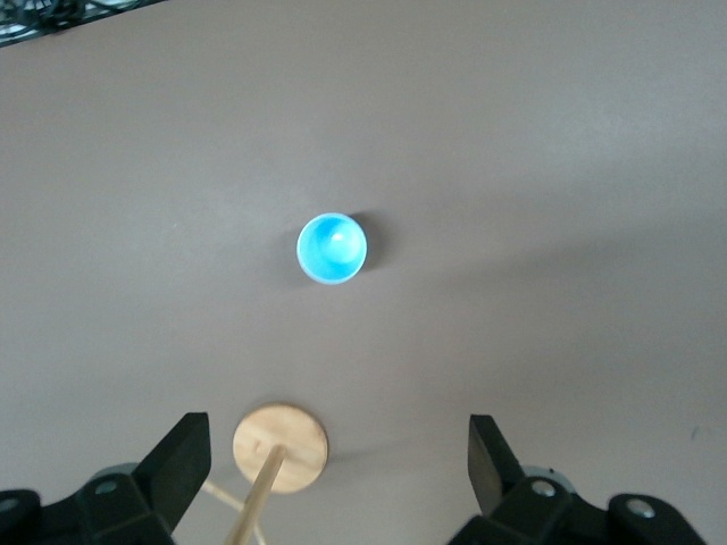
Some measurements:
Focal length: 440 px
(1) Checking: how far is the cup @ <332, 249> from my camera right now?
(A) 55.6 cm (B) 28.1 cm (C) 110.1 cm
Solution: A
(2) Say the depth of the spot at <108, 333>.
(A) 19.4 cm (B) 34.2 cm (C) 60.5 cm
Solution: C
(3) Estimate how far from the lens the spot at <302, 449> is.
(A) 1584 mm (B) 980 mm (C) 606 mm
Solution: C
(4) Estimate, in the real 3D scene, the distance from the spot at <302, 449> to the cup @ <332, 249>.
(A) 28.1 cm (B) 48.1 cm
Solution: A
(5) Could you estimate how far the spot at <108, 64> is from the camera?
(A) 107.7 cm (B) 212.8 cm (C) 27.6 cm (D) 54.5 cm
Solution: D
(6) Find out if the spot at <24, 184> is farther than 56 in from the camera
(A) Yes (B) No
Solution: B
